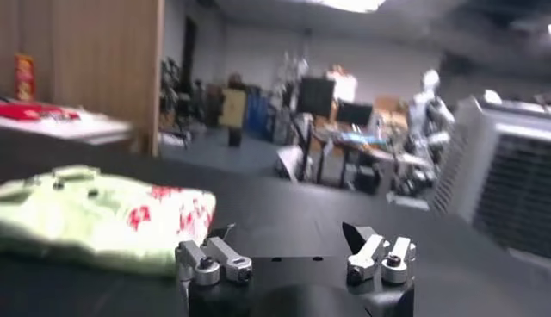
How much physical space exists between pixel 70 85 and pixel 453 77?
24.882 ft

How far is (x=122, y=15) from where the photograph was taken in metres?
1.469

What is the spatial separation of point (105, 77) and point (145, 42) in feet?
0.953

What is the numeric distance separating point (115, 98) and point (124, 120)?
12.4 centimetres

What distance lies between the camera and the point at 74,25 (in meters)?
1.457

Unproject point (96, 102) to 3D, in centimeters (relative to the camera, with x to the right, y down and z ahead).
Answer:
(-99.6, -33.1, 155.0)

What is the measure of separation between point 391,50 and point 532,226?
661.6 cm

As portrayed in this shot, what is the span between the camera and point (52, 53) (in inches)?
68.79

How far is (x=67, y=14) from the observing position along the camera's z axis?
1438 mm

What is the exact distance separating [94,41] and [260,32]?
573.5 cm

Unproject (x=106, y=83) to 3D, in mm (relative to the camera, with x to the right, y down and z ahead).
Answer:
(-935, -436, 1535)

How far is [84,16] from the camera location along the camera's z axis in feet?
4.734

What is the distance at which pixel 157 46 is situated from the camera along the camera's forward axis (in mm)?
1526

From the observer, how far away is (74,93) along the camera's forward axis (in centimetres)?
152.1

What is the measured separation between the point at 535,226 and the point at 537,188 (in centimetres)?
13.5

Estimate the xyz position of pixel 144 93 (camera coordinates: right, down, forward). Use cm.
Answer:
(-74.4, -38.8, 157.5)

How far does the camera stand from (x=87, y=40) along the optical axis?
147.0 cm

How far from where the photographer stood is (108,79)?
5.026 ft
